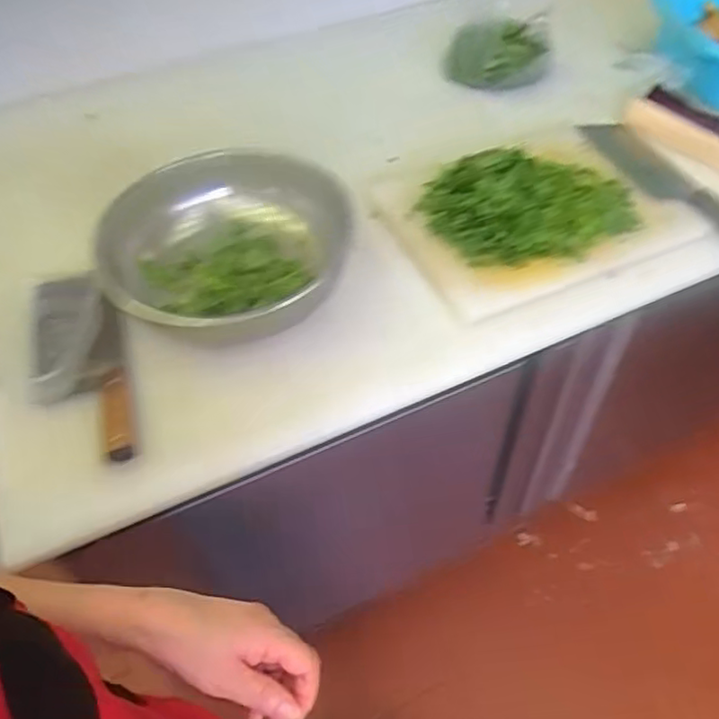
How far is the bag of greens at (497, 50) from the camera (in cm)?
113.8
